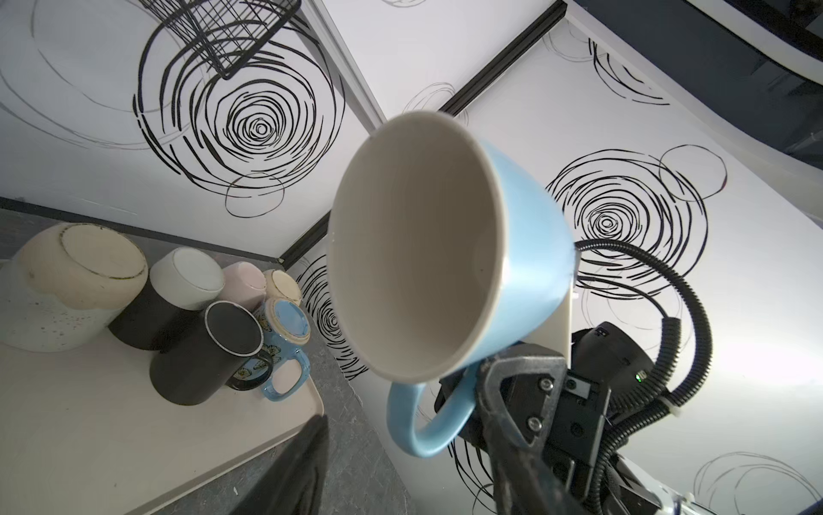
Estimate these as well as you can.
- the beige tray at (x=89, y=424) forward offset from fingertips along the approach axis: 12 centimetres
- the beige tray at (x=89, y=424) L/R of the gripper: Left
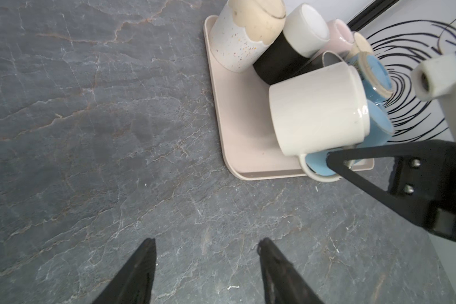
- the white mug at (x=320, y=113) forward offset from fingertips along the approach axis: 11 centimetres
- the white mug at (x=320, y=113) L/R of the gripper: Right
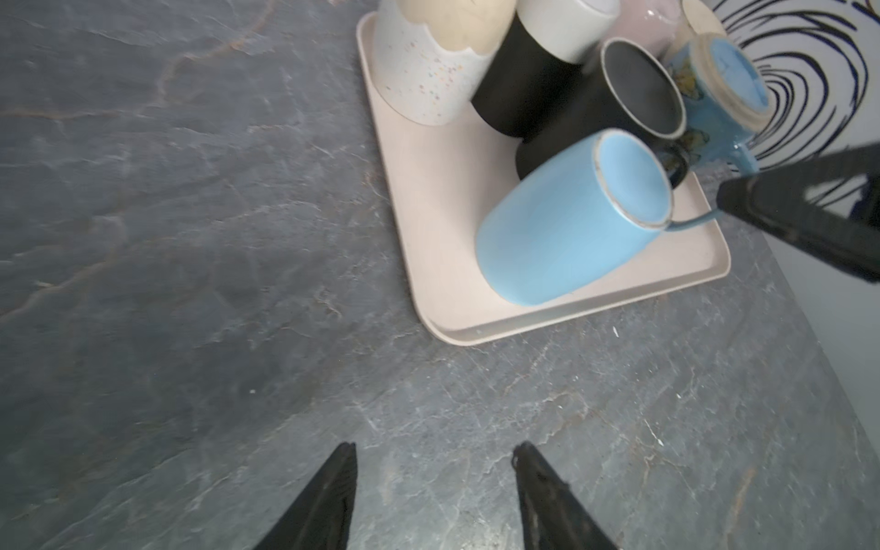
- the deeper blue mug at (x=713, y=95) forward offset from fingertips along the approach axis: 18 centimetres
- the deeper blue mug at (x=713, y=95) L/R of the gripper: Right
